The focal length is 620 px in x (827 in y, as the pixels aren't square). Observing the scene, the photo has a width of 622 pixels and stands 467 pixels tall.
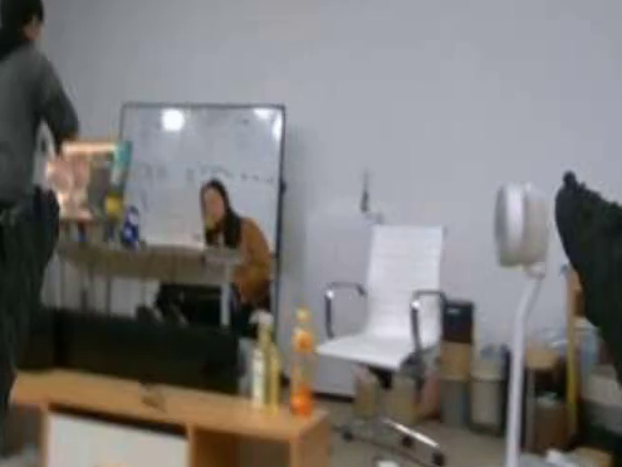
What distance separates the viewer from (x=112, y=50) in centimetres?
518.9

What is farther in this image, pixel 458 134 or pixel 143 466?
pixel 458 134

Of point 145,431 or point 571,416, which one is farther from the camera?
point 571,416

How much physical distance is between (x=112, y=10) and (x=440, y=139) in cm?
294.2

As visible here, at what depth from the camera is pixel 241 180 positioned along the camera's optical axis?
4637 mm

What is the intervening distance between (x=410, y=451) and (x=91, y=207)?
74.55 inches

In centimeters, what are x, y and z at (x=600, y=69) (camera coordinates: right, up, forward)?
(188.3, 80.9, 412.4)

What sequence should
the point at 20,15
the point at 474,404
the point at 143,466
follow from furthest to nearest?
1. the point at 474,404
2. the point at 20,15
3. the point at 143,466

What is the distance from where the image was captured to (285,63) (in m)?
4.754

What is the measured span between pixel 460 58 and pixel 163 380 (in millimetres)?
3196

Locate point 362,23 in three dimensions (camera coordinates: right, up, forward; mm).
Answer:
(386, 1191, 4602)

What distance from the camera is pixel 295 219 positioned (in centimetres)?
465.0

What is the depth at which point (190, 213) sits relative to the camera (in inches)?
119.72

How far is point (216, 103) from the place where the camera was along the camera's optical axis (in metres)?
4.877

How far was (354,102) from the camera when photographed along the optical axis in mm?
4577

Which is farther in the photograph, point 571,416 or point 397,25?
point 397,25

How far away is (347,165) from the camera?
456.3 centimetres

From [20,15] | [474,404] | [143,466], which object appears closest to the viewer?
[143,466]

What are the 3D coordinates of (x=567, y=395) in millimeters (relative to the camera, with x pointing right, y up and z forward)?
(1305, -616, 3250)

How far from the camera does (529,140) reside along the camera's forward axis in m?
4.213

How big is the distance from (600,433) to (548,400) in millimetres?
267

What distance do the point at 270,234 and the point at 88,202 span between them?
164.5 centimetres

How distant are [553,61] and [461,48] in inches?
23.53
